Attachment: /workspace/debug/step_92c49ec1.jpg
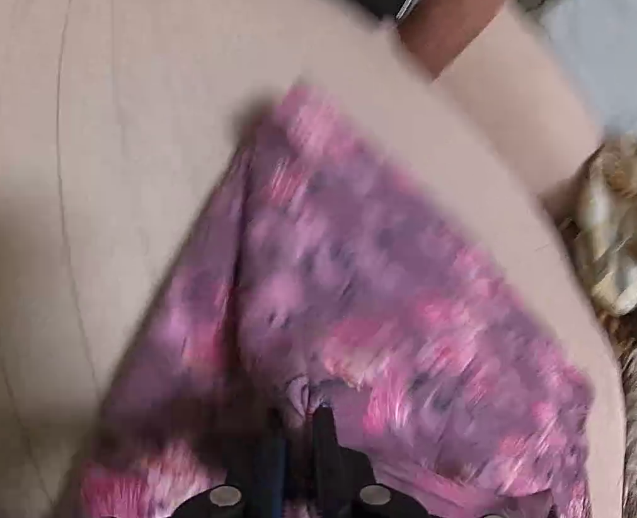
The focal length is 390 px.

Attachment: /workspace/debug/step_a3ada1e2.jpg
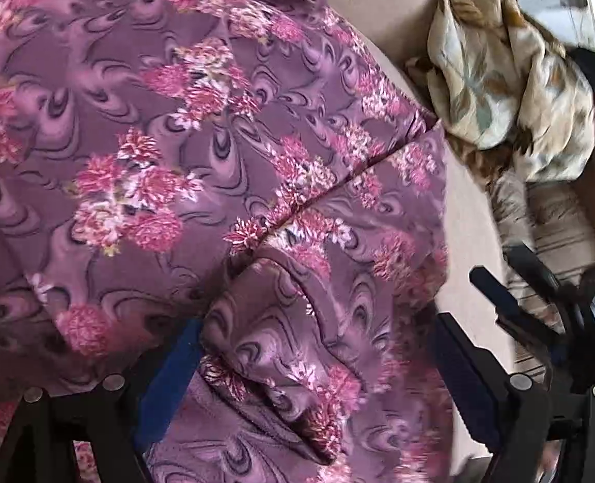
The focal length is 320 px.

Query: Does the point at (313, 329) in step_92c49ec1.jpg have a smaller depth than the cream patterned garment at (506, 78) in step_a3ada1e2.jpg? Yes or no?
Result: Yes.
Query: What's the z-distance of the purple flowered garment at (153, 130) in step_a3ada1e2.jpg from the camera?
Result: Around 0.120 m.
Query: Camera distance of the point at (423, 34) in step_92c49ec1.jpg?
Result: Around 0.558 m.
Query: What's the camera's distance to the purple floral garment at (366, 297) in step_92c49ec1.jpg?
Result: Around 0.193 m.
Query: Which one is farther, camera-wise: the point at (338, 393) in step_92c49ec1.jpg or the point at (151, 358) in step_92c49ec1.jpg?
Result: The point at (338, 393) in step_92c49ec1.jpg.
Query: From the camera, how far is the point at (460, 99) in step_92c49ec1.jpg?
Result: Around 0.595 m.
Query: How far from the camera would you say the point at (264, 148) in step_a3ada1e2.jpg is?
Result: Around 0.164 m.
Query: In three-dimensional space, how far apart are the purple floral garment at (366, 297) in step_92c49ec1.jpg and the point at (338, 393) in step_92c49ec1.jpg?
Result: Around 0.056 m.
